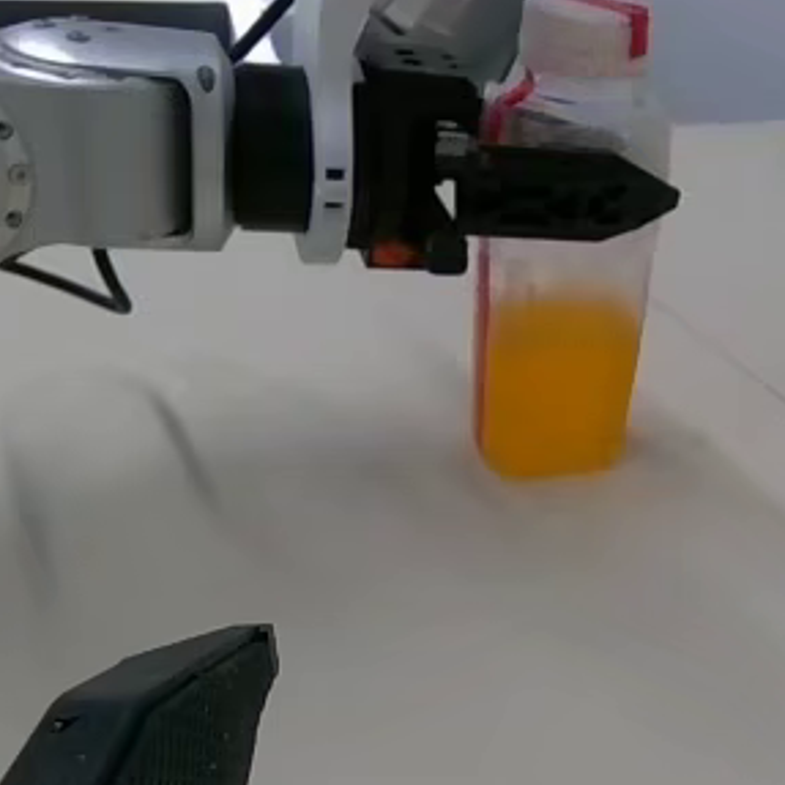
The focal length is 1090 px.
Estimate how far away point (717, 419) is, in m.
0.449
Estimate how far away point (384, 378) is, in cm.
45.8
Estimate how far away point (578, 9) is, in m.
0.317
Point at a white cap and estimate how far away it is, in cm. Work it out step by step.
Location: (589, 36)
Edge pixels: (521, 28), (648, 42)
Apparent size = sqrt((648 - 521)**2 + (42 - 28)**2) = 128 px
Actual size ~ 3.9 cm
Distance from the camera = focal length * actual size / apparent size = 1090 * 3.9 / 128 = 33.2 cm
